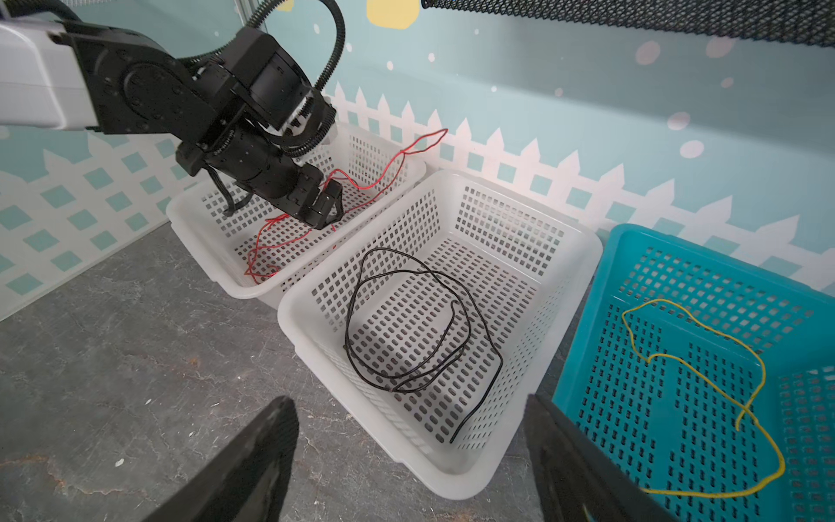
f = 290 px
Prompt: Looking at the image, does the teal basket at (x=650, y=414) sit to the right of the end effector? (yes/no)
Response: yes

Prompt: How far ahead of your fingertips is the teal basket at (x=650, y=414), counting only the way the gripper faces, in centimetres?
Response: The teal basket at (x=650, y=414): 17.1cm.

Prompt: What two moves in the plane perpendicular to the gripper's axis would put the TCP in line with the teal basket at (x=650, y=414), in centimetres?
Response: Go 28.5cm to the right and 22.9cm down.

